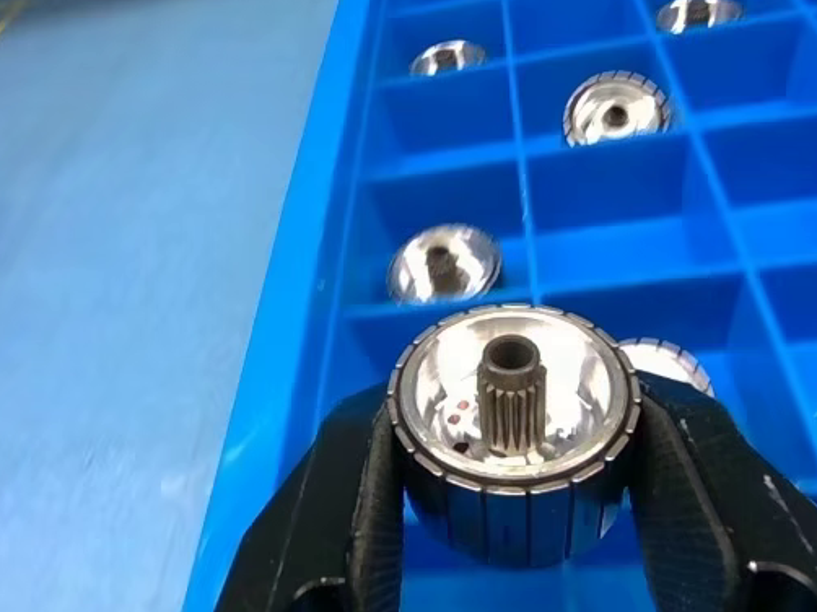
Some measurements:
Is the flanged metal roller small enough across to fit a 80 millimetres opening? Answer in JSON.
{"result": true}
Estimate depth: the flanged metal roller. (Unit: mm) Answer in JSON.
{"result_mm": 85}
